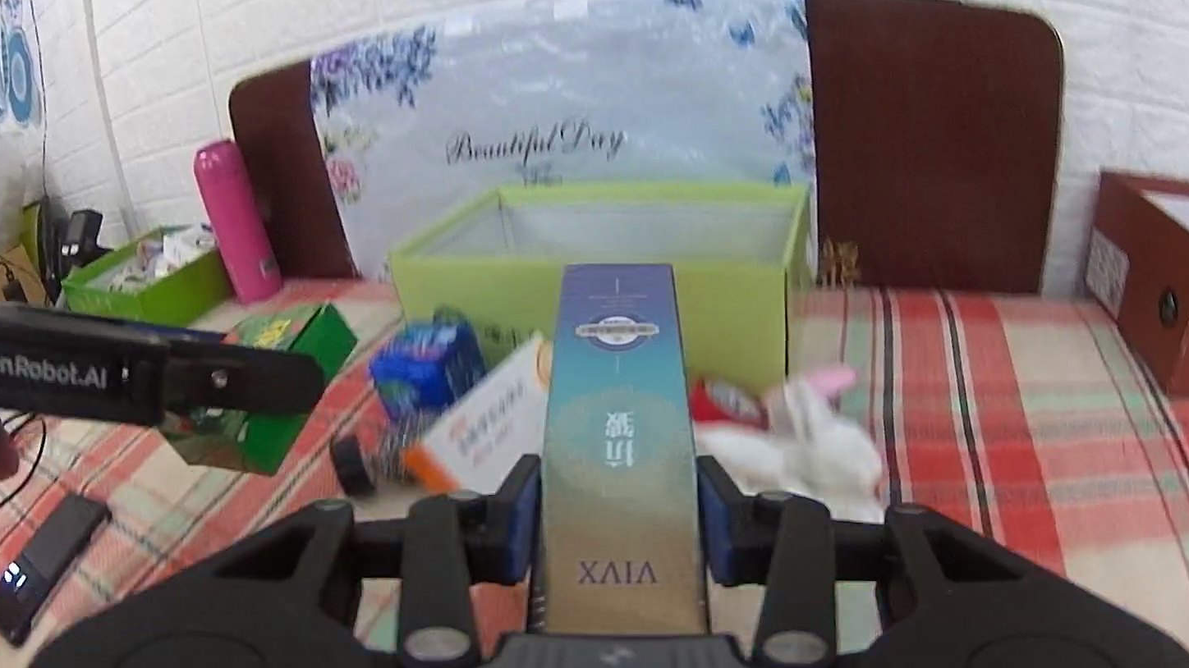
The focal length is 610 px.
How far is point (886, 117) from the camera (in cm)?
41.9
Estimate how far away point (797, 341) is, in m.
0.395
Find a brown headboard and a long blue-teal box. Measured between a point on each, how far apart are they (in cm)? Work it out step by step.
Brown headboard: pixel (934, 98), depth: about 39.9 cm
Long blue-teal box: pixel (620, 550), depth: about 11.9 cm
Difference across the image: about 32.6 cm
Depth difference = 39.9 - 11.9 = 28.0 cm
Total distance = sqrt(difference across the image^2 + depth difference^2) = sqrt(32.6^2 + 28.0^2) = 43.0 cm
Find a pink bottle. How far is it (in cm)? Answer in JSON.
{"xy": [218, 165], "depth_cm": 56.3}
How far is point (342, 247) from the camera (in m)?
0.635
